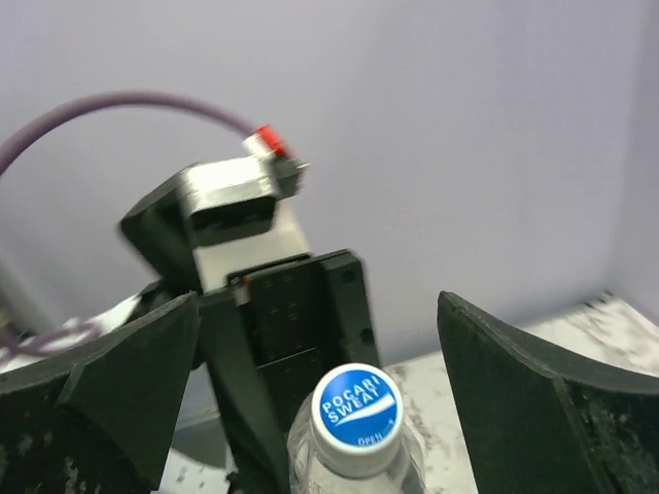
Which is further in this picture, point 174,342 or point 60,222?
point 60,222

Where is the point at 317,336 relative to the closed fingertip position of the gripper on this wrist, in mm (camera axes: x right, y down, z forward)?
(-3, 28, 76)

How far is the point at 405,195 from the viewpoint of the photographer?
2.200 feet

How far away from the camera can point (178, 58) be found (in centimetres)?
51.9

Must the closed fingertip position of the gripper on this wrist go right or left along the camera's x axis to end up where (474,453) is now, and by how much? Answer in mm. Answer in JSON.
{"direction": "right", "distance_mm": 45}

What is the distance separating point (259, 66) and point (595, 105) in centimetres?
54.0

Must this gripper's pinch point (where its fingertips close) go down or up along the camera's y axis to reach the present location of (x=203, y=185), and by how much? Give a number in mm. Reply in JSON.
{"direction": "up", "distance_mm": 48}

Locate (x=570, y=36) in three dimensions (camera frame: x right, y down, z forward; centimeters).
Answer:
(35.4, -31.7, 59.1)

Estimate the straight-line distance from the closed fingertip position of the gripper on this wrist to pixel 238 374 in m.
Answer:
0.066

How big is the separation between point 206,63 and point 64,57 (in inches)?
6.77

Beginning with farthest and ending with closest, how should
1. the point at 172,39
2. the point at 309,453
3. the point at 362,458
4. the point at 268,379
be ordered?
the point at 172,39
the point at 268,379
the point at 309,453
the point at 362,458

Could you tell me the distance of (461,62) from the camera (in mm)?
582

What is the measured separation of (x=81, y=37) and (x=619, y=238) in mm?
951

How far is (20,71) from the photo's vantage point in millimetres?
498

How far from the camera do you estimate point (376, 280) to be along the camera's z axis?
0.745 meters

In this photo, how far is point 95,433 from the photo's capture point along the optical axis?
85 mm

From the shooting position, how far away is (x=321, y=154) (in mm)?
613

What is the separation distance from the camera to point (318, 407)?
0.127m

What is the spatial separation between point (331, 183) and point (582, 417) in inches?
23.38

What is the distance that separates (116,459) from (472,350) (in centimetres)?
9.2

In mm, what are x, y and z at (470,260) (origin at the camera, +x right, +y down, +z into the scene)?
(259, 21, 761)

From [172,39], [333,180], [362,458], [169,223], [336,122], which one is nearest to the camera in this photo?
[362,458]

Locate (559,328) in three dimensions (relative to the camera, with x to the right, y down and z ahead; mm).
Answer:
(451, 157, 795)

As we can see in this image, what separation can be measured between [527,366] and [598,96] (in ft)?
2.429

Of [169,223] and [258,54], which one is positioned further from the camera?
[258,54]

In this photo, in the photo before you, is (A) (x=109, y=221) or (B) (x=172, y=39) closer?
(B) (x=172, y=39)

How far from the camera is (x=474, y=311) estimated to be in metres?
0.116
